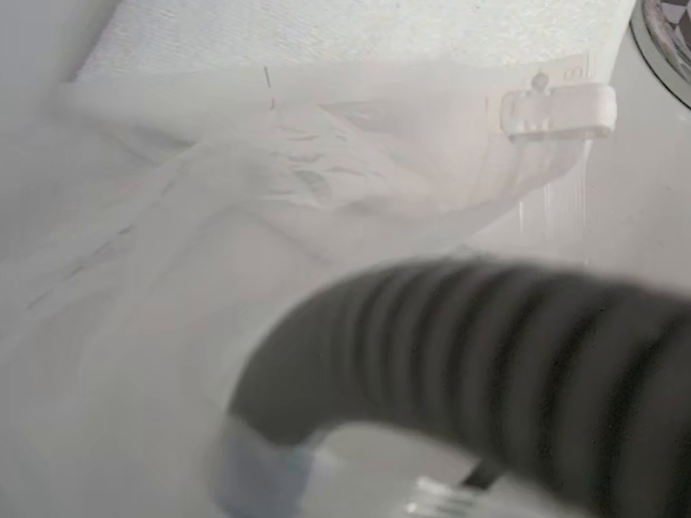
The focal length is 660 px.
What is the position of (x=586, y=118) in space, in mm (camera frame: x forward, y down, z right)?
(303, -65, 118)

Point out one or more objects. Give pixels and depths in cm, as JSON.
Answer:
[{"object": "white clip", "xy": [558, 113], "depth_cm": 30.3}]

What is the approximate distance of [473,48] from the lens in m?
0.303

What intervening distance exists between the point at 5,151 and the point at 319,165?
0.116 metres

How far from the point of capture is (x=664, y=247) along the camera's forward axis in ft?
1.068

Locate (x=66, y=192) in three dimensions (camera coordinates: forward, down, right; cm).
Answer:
(29.0, -2.4, -10.1)

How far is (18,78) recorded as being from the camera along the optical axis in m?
0.310

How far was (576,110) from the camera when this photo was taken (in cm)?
30.3

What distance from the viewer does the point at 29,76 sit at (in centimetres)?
31.1

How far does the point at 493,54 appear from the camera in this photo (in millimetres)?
304

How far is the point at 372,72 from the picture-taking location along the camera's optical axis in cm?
29.9

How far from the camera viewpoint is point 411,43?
0.300 metres

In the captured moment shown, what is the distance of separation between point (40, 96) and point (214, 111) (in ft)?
0.220

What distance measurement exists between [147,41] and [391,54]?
0.101 m

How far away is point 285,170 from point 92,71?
0.088 meters
